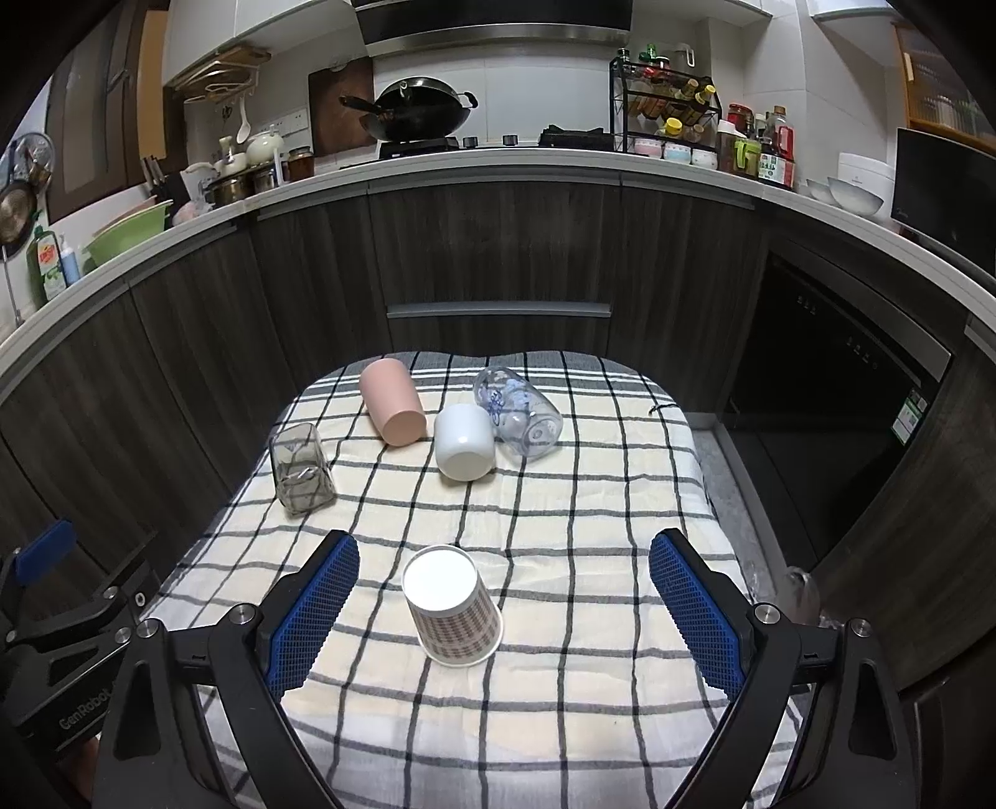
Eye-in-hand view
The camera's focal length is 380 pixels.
If a horizontal line sweeps down the photo from its top edge, which would it touch first, the paper cup @ x=458, y=621 or the white cup @ x=465, y=434?
the white cup
Would a stick that only spans the distance from the camera to the pink cup @ x=389, y=391 be long enough to touch the paper cup @ x=458, y=621 from the camera?
yes
